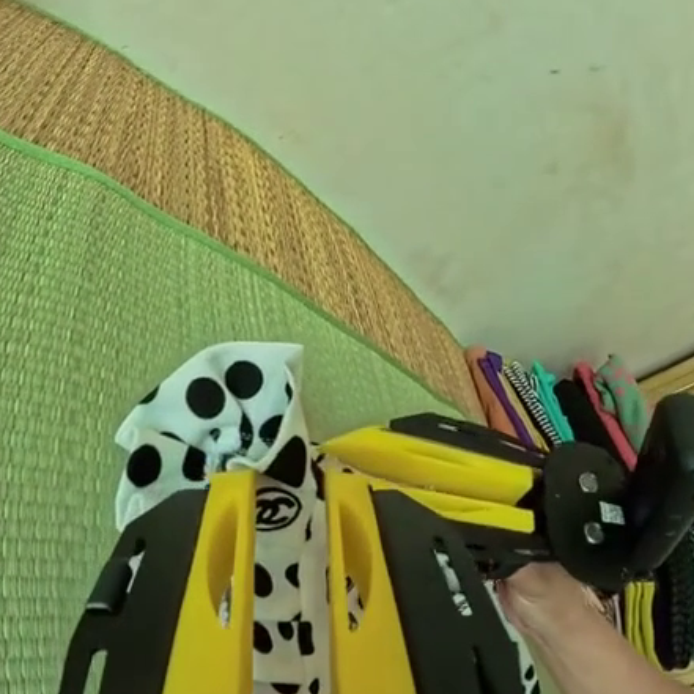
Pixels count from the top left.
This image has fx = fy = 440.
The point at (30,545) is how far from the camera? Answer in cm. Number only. 13.1
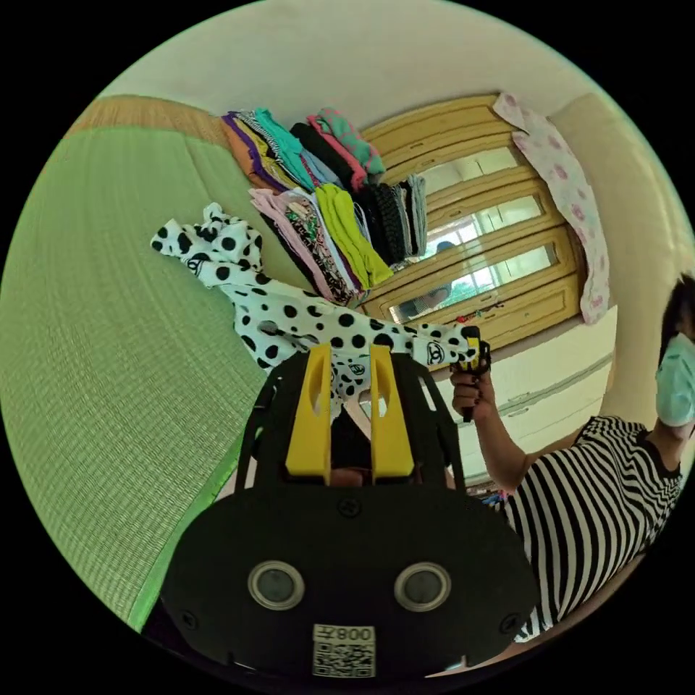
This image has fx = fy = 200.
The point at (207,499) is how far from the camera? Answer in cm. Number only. 17.2
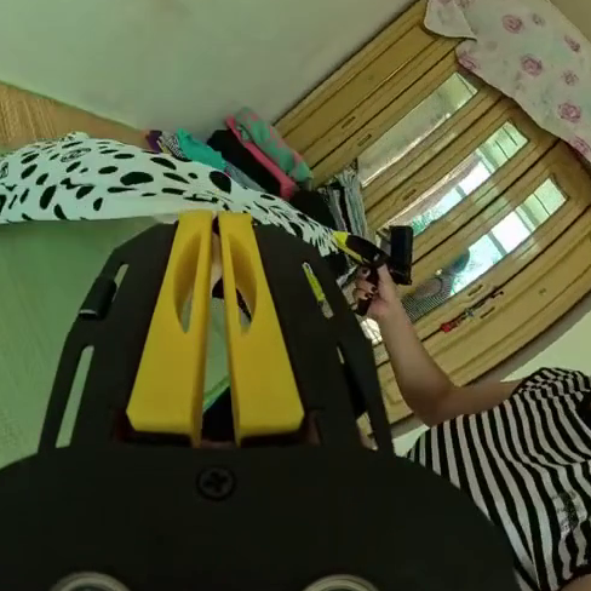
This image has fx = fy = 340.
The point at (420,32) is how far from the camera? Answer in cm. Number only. 151.1
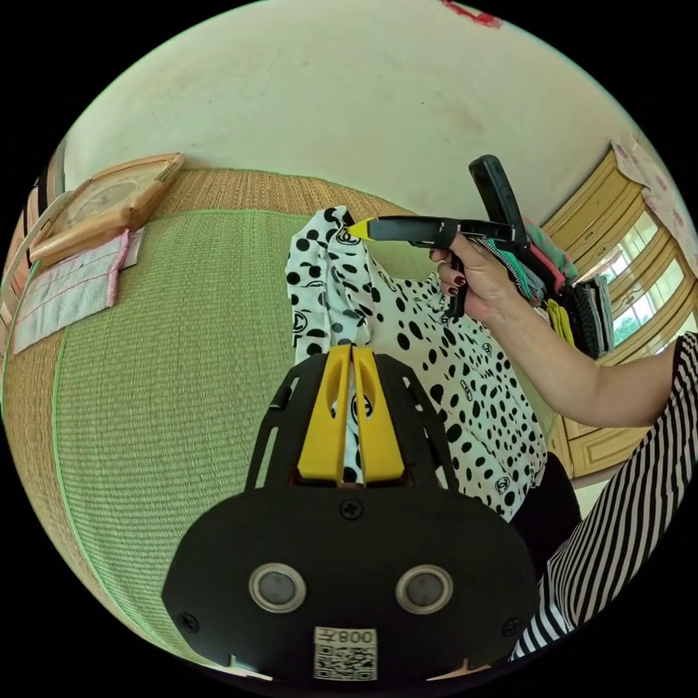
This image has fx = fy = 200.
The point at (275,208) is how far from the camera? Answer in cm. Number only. 37.9
